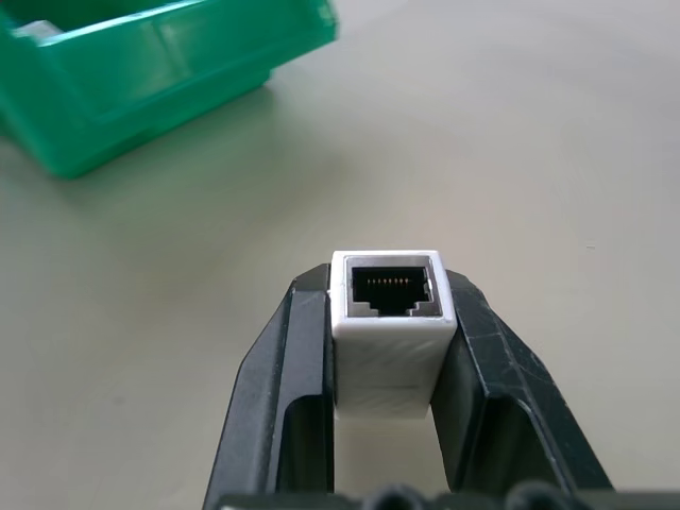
Query: Find the distance between the white coupler @ (391, 318) and the point at (367, 206). Measure in m.
Result: 0.085
Query: Find the distance between the point at (90, 488) and the point at (180, 90). Measure in m.
Result: 0.115
Query: Find the distance between the point at (230, 405) and the point at (438, 364). Measure in m.
Result: 0.036
Query: Find the distance between the point at (471, 440) and the point at (489, 373). Measure in m.
Result: 0.011
Query: I'd like the distance from the camera to the point at (90, 488). Measure in m.
Result: 0.084
Query: What is the distance between the camera and the white coupler @ (391, 318) (m)?
Result: 0.070
Query: Is the point at (367, 206) or the point at (230, 405) the nearer one?
Result: point at (230, 405)
